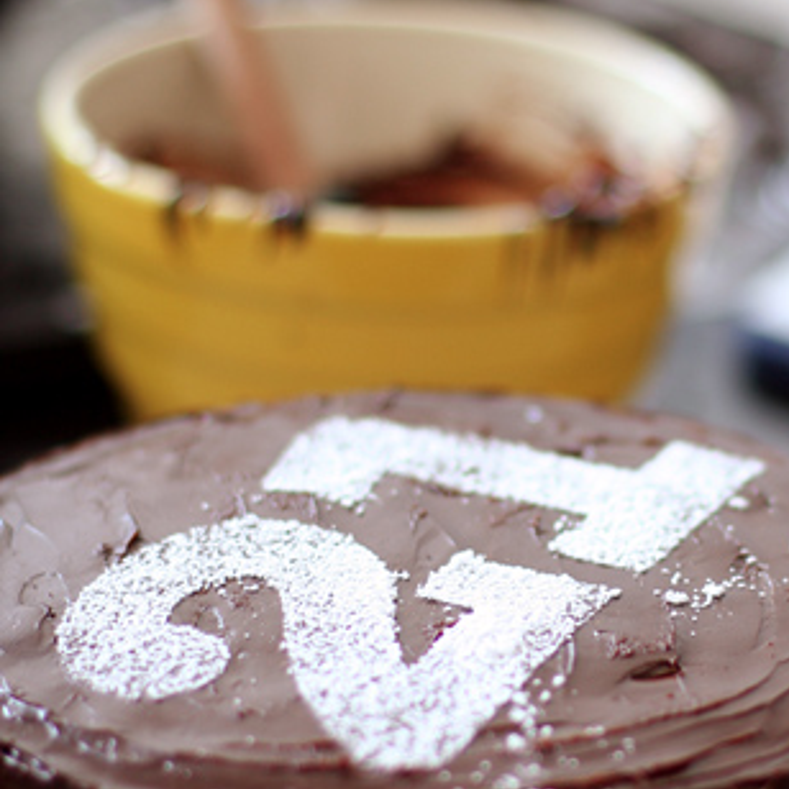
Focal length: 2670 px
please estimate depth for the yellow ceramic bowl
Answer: About 783 mm
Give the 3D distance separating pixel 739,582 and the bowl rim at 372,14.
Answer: About 347 mm
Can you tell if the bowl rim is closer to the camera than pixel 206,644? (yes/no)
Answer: No
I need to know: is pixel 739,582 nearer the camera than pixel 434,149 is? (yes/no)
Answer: Yes
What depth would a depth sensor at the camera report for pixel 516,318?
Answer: About 806 mm
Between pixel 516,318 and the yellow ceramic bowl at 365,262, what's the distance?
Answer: About 52 mm
